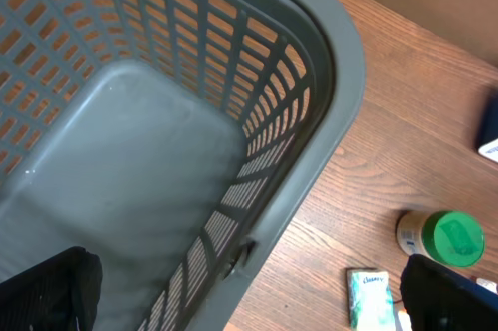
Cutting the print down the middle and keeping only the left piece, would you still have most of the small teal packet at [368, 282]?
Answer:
No.
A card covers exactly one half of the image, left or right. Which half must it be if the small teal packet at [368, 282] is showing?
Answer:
Left.
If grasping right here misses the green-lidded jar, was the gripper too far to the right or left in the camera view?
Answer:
Left.
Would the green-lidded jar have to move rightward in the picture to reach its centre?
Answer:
No.
